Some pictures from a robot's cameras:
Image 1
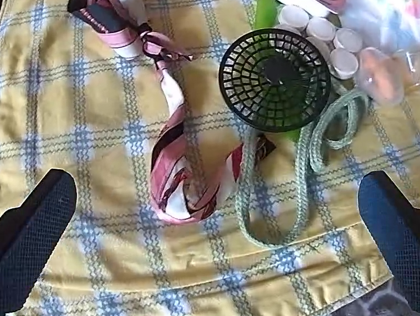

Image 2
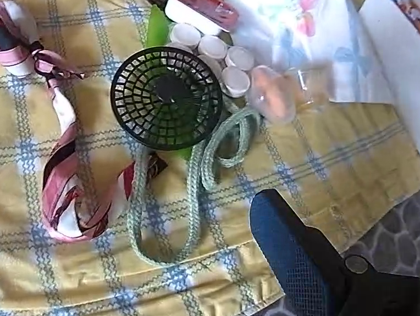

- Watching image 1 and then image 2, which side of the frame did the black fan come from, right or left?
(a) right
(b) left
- (a) right
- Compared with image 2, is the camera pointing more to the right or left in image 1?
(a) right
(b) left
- (b) left
